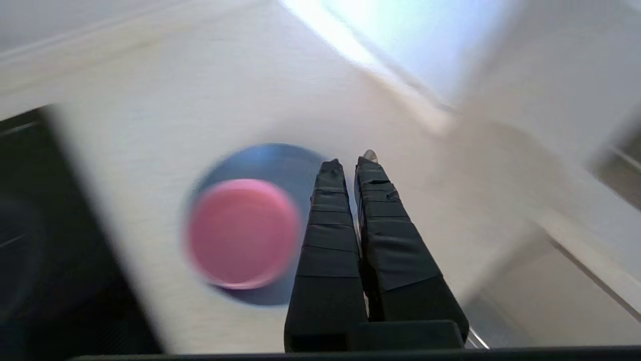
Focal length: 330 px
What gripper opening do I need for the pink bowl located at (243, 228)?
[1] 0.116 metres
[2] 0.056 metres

1

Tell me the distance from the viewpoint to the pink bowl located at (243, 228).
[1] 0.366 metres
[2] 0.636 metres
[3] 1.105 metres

1

